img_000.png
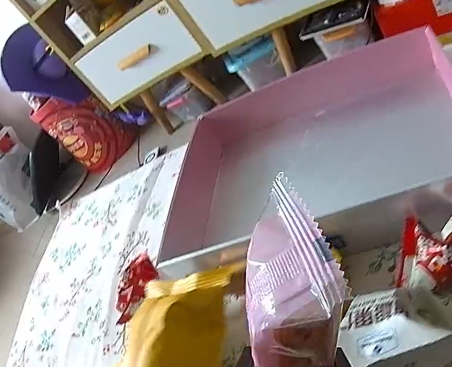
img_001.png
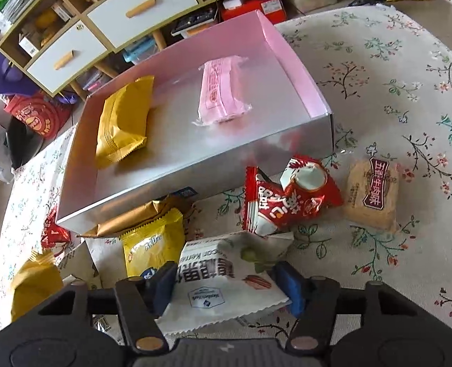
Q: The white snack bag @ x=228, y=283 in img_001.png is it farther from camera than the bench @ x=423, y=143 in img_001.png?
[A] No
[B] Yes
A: A
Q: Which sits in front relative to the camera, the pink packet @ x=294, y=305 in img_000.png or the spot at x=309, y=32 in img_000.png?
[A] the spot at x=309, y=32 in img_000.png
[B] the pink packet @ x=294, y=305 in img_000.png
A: B
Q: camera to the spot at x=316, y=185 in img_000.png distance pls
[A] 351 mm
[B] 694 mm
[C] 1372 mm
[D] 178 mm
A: A
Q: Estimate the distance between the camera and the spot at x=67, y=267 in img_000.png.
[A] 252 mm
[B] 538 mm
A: B
